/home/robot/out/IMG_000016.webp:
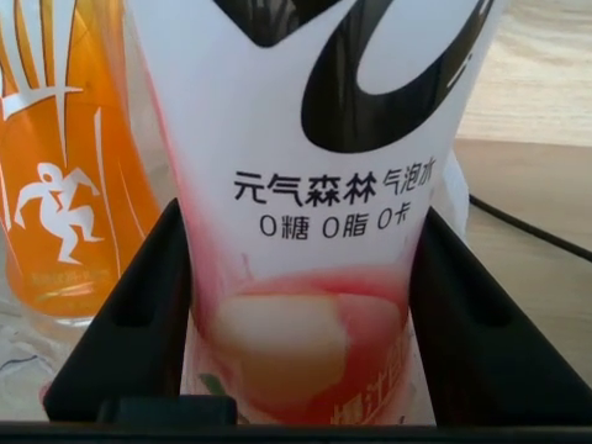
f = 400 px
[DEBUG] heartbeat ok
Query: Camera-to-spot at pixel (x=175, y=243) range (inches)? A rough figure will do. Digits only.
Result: 4
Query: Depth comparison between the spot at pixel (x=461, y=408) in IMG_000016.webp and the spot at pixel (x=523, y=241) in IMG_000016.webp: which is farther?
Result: spot at pixel (x=523, y=241) in IMG_000016.webp
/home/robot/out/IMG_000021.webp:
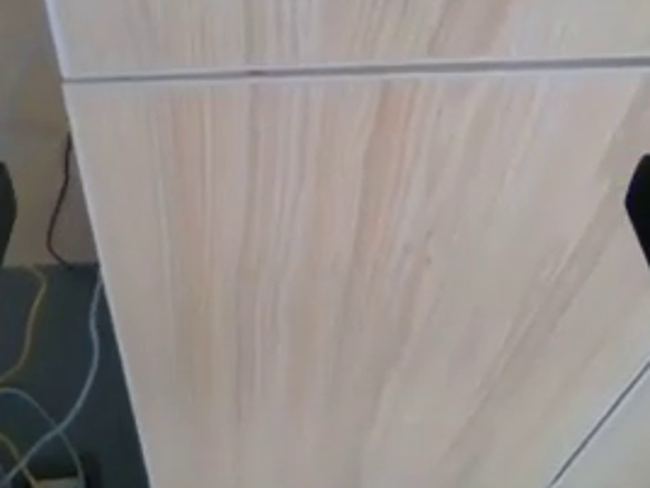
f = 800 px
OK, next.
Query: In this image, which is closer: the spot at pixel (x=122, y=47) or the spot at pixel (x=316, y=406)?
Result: spot at pixel (x=122, y=47)
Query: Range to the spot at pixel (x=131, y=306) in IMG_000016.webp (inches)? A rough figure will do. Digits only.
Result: 3
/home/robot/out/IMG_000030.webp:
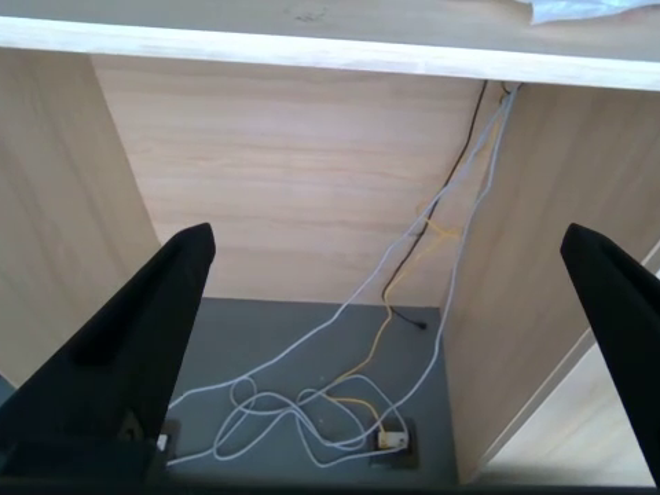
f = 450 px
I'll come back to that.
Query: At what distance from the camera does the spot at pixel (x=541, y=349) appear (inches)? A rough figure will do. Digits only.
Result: 25
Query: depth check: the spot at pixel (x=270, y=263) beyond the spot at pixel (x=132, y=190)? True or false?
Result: True.
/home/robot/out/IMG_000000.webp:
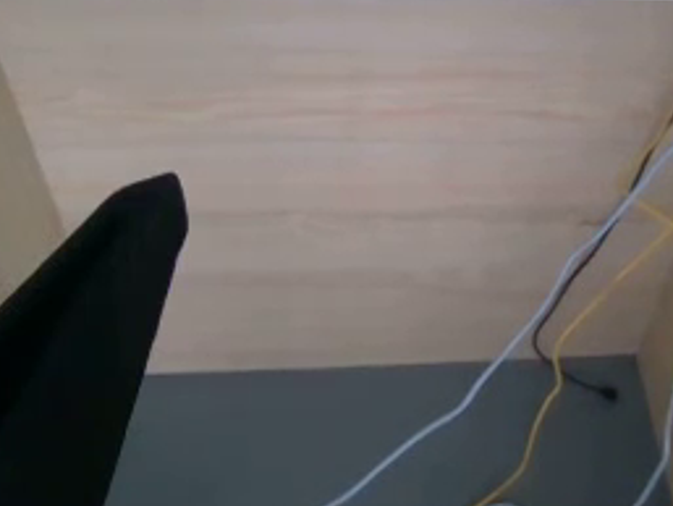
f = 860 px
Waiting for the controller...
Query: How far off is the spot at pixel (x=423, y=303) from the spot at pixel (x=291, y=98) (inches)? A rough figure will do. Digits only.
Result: 14
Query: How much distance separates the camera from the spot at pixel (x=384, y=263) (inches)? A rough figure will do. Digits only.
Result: 43
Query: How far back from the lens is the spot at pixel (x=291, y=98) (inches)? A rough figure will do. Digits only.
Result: 35
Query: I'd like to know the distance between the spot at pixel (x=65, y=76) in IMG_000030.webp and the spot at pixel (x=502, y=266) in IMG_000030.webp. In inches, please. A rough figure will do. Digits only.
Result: 32
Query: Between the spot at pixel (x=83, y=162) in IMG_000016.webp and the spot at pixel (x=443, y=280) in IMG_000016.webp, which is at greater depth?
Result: spot at pixel (x=83, y=162) in IMG_000016.webp
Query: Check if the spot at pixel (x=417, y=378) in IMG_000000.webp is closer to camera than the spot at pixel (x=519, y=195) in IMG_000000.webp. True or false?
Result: False.
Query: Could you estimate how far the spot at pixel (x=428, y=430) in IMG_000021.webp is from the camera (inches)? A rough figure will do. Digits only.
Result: 36
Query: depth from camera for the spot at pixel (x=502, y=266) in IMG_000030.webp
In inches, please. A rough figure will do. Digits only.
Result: 32
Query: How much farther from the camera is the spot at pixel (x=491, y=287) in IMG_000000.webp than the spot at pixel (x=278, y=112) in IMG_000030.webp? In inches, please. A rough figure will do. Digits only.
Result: 10
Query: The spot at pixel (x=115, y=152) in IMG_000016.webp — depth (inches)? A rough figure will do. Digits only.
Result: 6
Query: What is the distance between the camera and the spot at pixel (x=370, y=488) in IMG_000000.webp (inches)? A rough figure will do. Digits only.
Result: 45
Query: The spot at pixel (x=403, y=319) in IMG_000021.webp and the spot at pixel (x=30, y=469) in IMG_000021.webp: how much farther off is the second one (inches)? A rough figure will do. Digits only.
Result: 17
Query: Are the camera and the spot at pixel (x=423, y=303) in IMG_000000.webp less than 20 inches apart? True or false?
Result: False.
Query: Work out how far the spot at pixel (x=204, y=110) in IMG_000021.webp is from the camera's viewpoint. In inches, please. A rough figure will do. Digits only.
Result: 16
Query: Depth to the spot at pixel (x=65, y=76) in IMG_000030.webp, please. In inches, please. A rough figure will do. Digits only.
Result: 31
